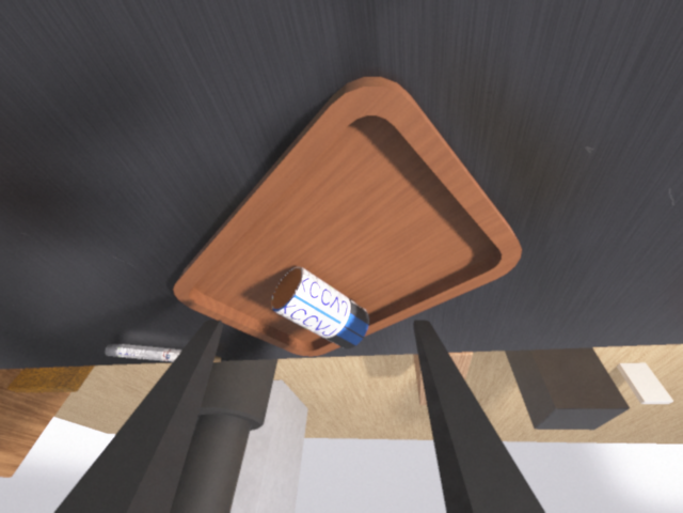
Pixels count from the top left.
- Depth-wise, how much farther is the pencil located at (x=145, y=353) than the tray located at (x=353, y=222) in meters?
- 0.105 m
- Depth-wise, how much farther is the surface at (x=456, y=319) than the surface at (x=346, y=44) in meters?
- 0.099 m
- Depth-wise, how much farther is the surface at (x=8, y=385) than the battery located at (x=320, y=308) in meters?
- 1.061 m
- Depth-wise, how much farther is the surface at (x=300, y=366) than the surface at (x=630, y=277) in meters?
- 1.972 m
